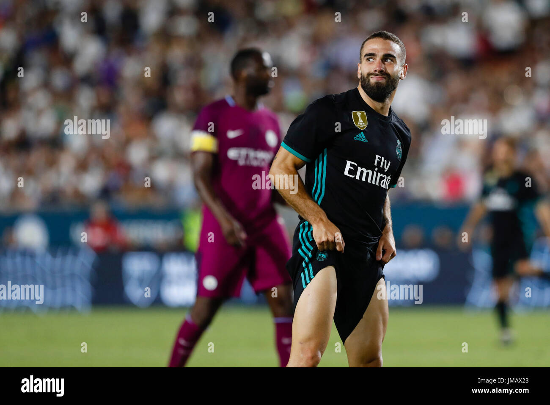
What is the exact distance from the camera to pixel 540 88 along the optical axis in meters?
16.9

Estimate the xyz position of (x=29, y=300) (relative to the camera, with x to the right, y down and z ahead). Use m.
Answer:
(-4.16, 1.67, 13.52)

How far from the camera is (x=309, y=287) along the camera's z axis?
4766 millimetres

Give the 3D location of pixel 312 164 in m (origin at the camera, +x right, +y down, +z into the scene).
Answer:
(0.24, -0.24, 5.01)

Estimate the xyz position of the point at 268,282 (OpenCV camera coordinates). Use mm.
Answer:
(-58, 671, 6668)

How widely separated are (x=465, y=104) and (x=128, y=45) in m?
7.98

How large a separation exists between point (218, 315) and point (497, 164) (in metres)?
5.26

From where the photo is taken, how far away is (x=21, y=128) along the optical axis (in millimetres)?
17781

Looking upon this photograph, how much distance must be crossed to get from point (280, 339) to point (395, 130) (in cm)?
226

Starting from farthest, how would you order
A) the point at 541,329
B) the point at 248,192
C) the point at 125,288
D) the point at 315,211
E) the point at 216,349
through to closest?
the point at 125,288 > the point at 541,329 > the point at 216,349 > the point at 248,192 > the point at 315,211

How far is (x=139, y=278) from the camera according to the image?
13.7m

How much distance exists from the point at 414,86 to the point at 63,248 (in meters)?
7.97

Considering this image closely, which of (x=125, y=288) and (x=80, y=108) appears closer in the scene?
(x=125, y=288)

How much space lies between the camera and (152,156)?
16406 mm

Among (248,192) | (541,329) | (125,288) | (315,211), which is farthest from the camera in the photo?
(125,288)

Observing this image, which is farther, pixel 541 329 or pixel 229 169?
pixel 541 329

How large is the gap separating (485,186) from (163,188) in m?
6.99

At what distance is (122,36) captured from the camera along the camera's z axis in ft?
62.7

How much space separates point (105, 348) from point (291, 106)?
8.73m

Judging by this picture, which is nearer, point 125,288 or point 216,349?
point 216,349

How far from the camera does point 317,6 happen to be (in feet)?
63.4

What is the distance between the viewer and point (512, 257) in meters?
10.9

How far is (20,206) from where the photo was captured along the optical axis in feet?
50.0
